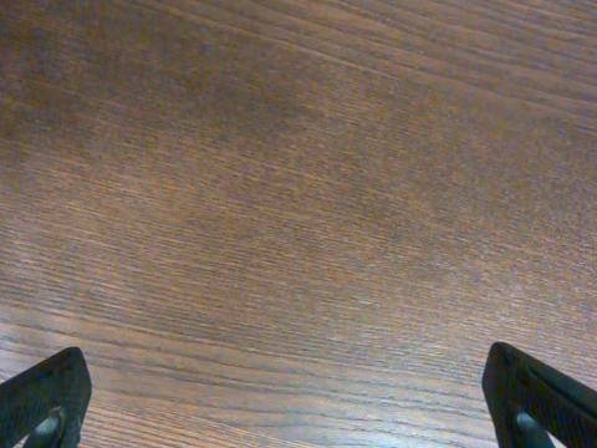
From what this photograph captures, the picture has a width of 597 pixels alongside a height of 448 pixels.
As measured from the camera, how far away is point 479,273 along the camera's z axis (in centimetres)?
18.7

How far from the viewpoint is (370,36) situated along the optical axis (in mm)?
185

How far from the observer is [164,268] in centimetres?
17.9

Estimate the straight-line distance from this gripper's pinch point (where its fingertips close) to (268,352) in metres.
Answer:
0.09

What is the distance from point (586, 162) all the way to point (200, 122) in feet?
0.59

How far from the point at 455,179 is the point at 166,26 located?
14.9 centimetres

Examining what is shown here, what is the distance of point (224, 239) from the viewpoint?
0.18 metres

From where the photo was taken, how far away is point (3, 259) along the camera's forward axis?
0.573ft

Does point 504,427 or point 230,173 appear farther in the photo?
point 230,173

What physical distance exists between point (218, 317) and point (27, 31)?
0.504ft

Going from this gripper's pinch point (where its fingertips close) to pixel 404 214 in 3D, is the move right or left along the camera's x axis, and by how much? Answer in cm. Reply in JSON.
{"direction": "right", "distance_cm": 5.1}

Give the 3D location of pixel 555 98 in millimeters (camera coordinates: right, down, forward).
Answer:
(120, -58, 190)

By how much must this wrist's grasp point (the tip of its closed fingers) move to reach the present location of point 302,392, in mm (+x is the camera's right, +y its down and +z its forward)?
(5, 42, 87)

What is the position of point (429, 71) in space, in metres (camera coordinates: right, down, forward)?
(0.060, -0.070, 0.186)

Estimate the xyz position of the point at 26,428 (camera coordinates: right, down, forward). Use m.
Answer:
(-0.050, 0.038, 0.072)

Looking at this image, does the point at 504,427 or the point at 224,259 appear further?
the point at 224,259

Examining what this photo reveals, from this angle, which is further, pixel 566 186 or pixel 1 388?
pixel 566 186

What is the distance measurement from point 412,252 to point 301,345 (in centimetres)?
6.6

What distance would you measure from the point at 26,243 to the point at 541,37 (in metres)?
0.25

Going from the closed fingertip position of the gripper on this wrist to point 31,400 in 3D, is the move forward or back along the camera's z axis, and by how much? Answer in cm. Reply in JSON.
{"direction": "back", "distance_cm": 2.1}

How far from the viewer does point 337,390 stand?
0.18 meters

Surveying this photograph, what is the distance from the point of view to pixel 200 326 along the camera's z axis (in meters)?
0.18

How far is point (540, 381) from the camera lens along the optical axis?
0.08m

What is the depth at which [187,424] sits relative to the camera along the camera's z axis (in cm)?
17.9

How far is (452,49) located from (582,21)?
0.06 m
